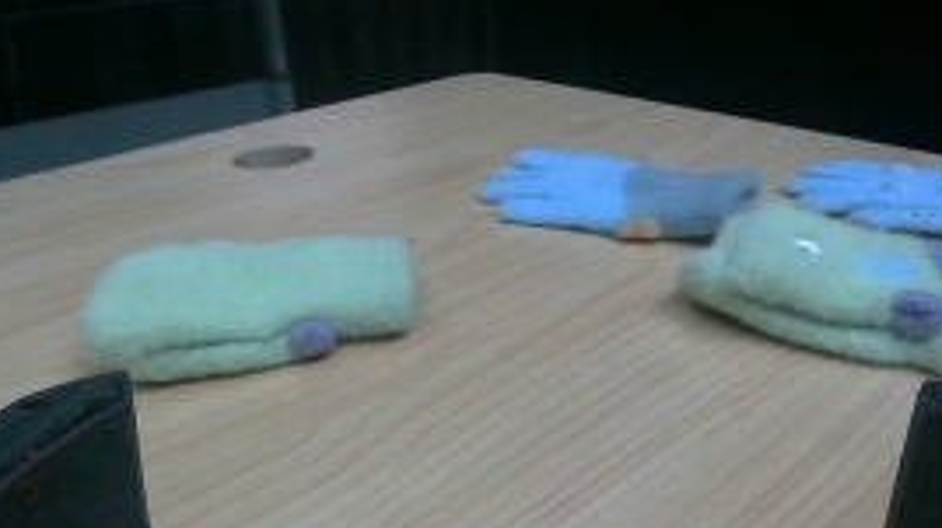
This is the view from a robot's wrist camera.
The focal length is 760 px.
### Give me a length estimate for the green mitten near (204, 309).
About 4.2 in, I think.

